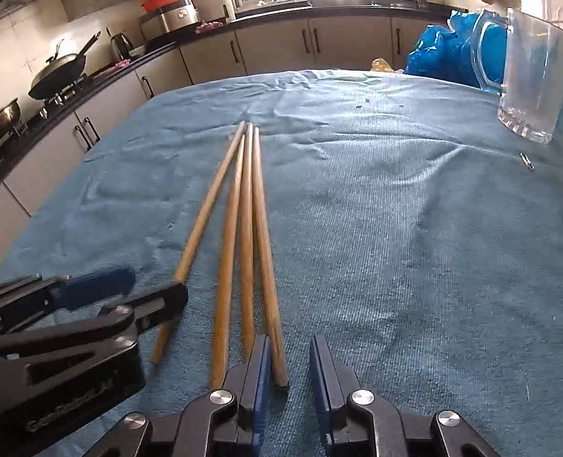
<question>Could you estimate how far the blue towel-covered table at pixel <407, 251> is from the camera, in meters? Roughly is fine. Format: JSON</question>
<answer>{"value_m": 0.15}</answer>
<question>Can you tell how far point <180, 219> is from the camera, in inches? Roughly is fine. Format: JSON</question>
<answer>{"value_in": 8}</answer>
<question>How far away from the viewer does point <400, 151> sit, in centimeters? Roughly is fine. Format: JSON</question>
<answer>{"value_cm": 22}</answer>
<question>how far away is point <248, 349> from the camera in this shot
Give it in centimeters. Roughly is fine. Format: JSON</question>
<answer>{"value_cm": 13}</answer>
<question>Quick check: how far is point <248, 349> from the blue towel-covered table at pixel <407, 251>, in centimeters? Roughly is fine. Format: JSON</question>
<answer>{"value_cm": 10}</answer>
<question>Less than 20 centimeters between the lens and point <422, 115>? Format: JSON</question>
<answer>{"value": false}</answer>
